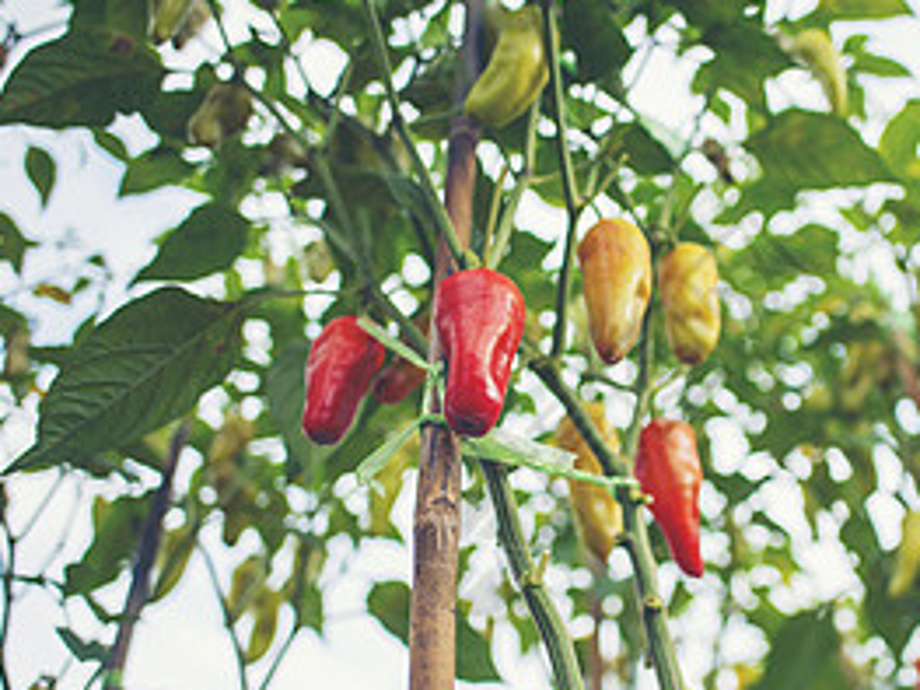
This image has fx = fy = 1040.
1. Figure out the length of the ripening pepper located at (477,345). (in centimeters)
Maybe 5.5cm.
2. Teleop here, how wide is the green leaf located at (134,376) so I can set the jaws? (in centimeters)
I'd say 4.6cm.
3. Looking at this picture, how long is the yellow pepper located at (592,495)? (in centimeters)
6.5cm or so.
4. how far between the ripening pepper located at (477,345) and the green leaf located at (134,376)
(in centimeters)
Straight line: 16.9cm.
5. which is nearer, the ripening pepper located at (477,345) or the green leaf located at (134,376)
The ripening pepper is closer.
